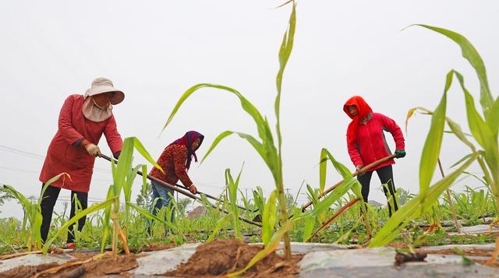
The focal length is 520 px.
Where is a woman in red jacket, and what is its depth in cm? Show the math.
Location: (79, 148)
Edge pixels: (44, 240), (104, 78)
Size in pixels = √((104 - 44)² + (240 - 78)²) = 173 px
True size ≈ 153.7 cm
Depth = focal length · true size / size in pixels = 520 · 153.7 / 173 = 462.0 cm
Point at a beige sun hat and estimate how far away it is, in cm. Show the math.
Location: (104, 88)
Edge pixels: (92, 86), (124, 96)
Size in pixels = √((124 - 92)² + (96 - 86)²) = 34 px
True size ≈ 30.9 cm
Depth = focal length · true size / size in pixels = 520 · 30.9 / 34 = 472.6 cm
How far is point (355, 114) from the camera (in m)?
5.681
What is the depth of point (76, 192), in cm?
464.9
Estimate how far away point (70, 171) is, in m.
4.604
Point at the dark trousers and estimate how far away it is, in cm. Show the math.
Location: (50, 210)
Edge pixels: (41, 239), (77, 191)
Size in pixels = √((77 - 41)² + (239 - 191)²) = 60 px
True size ≈ 50.3 cm
Depth = focal length · true size / size in pixels = 520 · 50.3 / 60 = 435.9 cm
